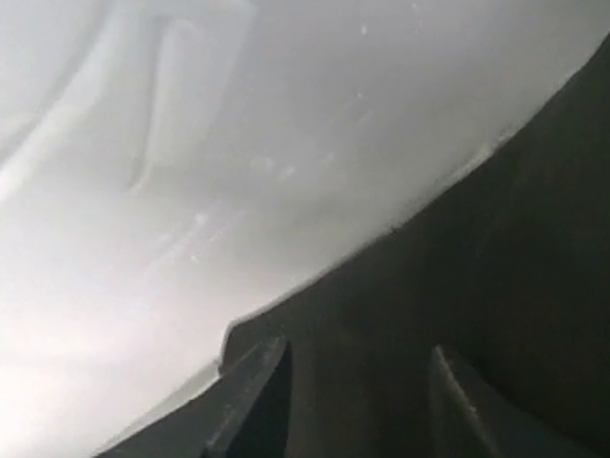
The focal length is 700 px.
[request] Which is closest to the camera between the spot at pixel (204,319) and the spot at pixel (561,129)? Tell me briefly.
[reply] Closer: the spot at pixel (561,129)
[request] Please estimate how far the spot at pixel (533,89) lies from the spot at pixel (46,266). Tell me briefly.
[reply] 12.5 centimetres or so.
[request] So how far away from us is the spot at pixel (425,239) in this picture? Tell me briefly.
[reply] Looks like 18.1 centimetres.
[request] How much is the distance from the spot at pixel (561,129) to the spot at pixel (425,239)? Tell me briefly.
[reply] Around 4.5 centimetres, point to point.
[request] From the camera, how far is the spot at pixel (533,89)? Tell me briefly.
[reply] Roughly 16.9 centimetres from the viewpoint.
